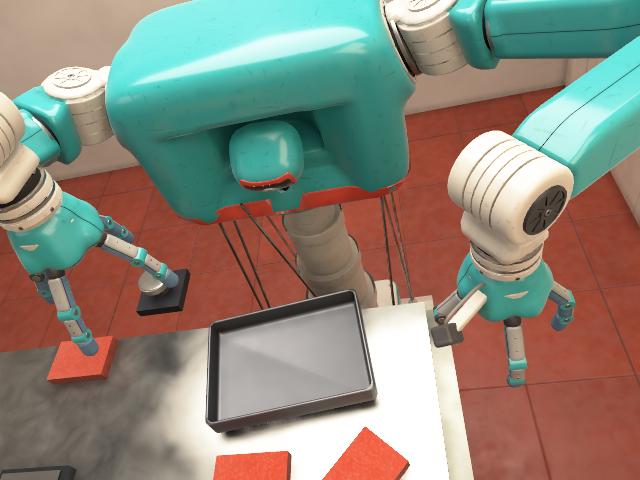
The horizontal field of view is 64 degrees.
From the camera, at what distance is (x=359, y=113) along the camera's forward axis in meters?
0.706

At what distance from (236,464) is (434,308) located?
35.1cm

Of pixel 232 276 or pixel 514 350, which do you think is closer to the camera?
pixel 514 350

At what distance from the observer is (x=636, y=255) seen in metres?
1.706

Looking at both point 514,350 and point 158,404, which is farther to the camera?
point 158,404

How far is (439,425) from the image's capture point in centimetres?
66.4

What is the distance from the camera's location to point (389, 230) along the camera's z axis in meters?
2.033

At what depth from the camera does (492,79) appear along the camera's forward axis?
232.2 cm

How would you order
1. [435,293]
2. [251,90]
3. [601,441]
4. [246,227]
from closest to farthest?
[251,90] → [601,441] → [435,293] → [246,227]

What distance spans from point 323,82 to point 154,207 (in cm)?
198.5

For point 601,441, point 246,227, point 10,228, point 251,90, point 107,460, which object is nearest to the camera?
point 10,228

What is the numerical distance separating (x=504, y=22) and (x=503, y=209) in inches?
13.31

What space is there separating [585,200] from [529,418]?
0.876 meters

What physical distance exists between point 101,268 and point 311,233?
160.4 cm

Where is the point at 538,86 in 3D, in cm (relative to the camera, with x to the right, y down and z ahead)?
(99.8, -70.1, 234.6)

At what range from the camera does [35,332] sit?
213.8 cm

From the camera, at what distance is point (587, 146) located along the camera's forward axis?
36.9cm

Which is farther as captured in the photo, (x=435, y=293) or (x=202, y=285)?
(x=202, y=285)

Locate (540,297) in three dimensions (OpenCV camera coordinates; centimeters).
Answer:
(19.5, 5.1, 45.4)

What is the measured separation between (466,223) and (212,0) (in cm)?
57.7

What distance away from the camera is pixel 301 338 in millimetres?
791

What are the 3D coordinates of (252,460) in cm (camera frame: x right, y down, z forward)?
(-8.9, 28.9, 67.4)

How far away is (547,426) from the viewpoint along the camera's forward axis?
4.708ft
